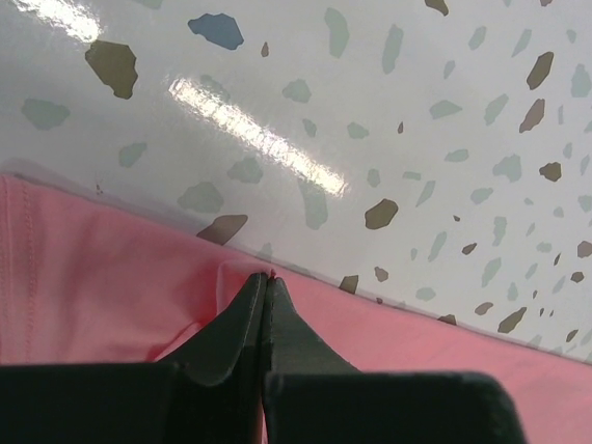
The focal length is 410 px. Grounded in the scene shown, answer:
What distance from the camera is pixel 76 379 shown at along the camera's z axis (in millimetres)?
33

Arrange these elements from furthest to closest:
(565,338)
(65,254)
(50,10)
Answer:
(565,338) > (65,254) > (50,10)

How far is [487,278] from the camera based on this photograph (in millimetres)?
244

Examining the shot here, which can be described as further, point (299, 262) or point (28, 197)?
point (299, 262)

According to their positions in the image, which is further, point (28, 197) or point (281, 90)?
point (281, 90)

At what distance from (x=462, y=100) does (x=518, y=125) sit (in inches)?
1.69

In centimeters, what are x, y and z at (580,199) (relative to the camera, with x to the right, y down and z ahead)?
(17.8, -1.4, 25.4)

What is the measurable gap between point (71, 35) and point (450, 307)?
22.8 centimetres

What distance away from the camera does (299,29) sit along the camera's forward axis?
0.15 metres

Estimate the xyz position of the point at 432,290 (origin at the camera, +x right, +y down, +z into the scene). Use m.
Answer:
(0.077, 0.039, 0.230)

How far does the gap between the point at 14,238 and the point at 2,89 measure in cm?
4.9

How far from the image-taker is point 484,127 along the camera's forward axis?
0.20 meters

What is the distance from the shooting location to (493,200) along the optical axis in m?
0.23

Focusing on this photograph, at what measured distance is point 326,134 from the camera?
0.17 metres

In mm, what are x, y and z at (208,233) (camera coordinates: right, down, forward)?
(-36, 5, 168)

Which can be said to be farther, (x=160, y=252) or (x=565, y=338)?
(x=565, y=338)

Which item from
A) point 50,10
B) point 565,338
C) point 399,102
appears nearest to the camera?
point 50,10

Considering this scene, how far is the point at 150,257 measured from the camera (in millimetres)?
156

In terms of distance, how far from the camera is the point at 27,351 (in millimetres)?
150

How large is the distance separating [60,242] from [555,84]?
0.809 feet

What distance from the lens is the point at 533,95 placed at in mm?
211

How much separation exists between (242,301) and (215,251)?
56 millimetres

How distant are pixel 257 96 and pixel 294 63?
2.0 cm
